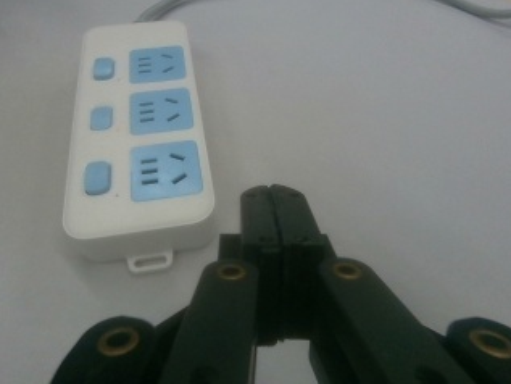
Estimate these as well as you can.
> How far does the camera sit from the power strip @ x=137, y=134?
7.3 inches
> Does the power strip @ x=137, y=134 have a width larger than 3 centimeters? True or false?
true
